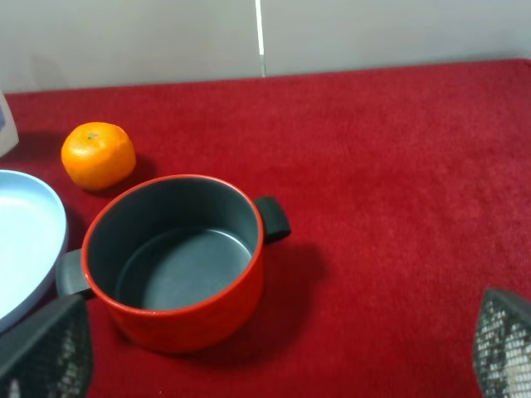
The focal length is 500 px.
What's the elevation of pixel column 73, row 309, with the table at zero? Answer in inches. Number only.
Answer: 11.5
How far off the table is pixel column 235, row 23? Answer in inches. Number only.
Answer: 2.6
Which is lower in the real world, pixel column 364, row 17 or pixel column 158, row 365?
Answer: pixel column 158, row 365
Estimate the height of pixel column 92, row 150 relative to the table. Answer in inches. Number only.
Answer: 2.0
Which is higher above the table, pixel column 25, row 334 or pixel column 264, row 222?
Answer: pixel column 25, row 334
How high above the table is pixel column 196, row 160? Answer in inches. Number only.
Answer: 0.0
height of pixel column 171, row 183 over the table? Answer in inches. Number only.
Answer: 2.4
